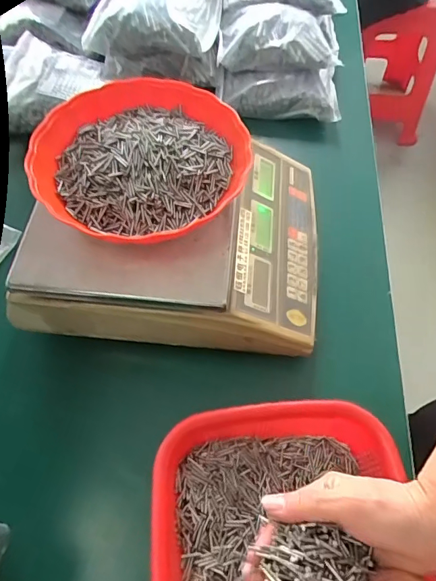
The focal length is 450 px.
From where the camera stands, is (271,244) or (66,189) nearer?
(66,189)

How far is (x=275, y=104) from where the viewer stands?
645 millimetres

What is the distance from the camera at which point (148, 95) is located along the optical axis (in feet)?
1.570

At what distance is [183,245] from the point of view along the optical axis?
1.438 ft

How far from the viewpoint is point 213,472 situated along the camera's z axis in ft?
1.328

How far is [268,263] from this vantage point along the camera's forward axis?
1.553 feet

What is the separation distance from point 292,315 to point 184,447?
6.70 inches

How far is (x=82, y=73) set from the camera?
646 millimetres

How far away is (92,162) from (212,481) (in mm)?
323

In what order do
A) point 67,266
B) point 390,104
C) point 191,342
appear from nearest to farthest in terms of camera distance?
point 67,266, point 191,342, point 390,104

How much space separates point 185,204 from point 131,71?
1.183 feet

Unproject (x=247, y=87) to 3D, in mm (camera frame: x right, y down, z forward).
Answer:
(43, -297, 653)

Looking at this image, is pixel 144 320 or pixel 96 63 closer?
pixel 144 320

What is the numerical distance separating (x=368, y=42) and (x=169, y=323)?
1594mm

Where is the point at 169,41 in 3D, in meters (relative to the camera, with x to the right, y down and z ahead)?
(-0.068, -0.353, 0.634)

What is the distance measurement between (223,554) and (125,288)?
24.6 cm

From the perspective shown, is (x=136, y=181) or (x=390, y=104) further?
(x=390, y=104)

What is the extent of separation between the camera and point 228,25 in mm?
651

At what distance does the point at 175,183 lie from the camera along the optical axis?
43.5 cm

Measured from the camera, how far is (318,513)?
29.1cm

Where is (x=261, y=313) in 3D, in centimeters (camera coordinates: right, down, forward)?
(4.3, 2.3, 44.2)

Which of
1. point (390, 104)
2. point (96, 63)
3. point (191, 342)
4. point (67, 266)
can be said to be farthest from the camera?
point (390, 104)

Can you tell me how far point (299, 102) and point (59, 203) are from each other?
0.388 m
